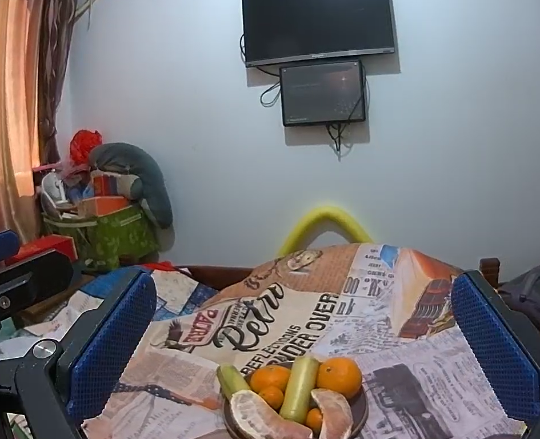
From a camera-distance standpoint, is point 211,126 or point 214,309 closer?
point 214,309

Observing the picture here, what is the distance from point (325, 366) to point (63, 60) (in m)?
2.38

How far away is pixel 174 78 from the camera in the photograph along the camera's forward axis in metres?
1.82

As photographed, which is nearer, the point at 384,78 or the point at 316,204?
the point at 384,78

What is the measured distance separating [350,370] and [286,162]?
1.41m

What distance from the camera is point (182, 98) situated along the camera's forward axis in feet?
6.02

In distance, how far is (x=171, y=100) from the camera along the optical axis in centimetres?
185.6

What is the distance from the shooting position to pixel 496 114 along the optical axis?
1.39m

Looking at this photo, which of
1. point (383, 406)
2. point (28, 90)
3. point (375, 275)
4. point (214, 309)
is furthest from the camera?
point (28, 90)

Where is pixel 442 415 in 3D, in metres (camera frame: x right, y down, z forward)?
(0.222, 0.274, 0.385)

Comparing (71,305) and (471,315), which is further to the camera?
(71,305)

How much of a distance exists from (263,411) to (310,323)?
1.136 ft

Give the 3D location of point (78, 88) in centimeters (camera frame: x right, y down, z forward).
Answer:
(-132.9, -84.2, 203.9)

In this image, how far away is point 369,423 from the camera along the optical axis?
1.292 ft

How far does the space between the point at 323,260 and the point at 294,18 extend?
1.20m

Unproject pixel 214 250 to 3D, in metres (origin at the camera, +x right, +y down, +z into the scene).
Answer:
(-0.320, 0.180, 2.004)

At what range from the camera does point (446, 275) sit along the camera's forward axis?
787 millimetres

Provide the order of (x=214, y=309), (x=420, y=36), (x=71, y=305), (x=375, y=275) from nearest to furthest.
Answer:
1. (x=214, y=309)
2. (x=375, y=275)
3. (x=71, y=305)
4. (x=420, y=36)

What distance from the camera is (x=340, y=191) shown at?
1.72 metres

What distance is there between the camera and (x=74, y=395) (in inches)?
2.83

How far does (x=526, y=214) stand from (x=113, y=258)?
2.12 metres

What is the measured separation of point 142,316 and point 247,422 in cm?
33.8

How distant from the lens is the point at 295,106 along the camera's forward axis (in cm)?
159.2
